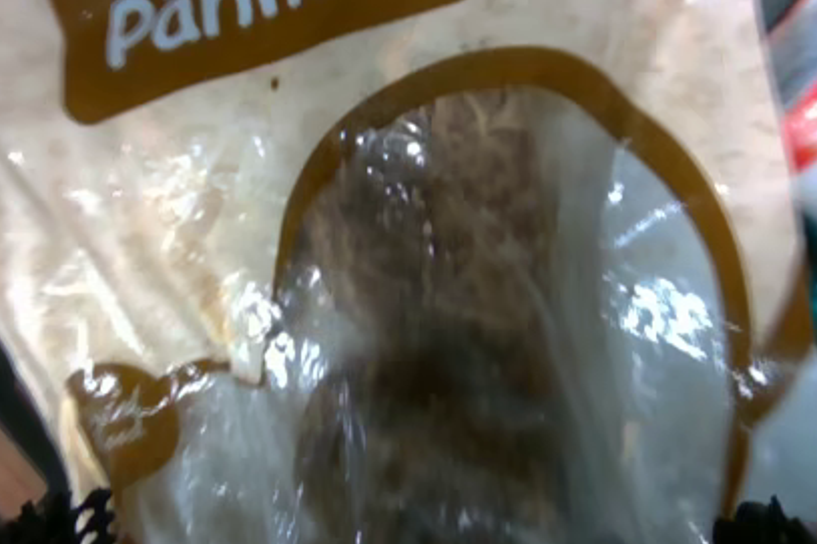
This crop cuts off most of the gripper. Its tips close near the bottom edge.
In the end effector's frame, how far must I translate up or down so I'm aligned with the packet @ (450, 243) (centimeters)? Up by 3.4 cm.
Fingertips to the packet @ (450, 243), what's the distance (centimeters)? Around 4.7 cm.
